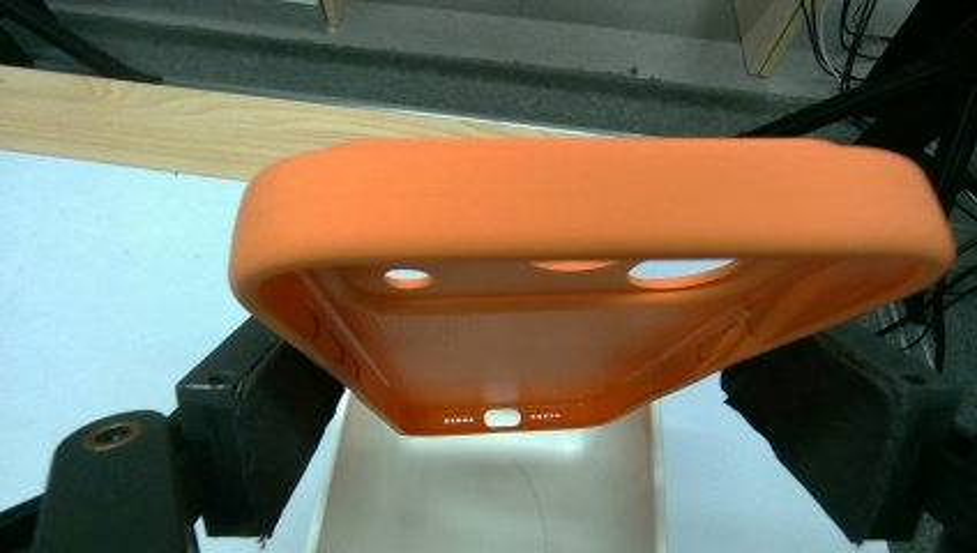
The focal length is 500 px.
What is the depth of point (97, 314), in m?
0.26
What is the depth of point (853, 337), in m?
0.07
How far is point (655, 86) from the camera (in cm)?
132.4
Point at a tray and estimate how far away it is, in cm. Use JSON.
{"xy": [485, 494], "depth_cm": 22.3}
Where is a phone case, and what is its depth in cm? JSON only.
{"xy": [588, 217], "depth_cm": 4.3}
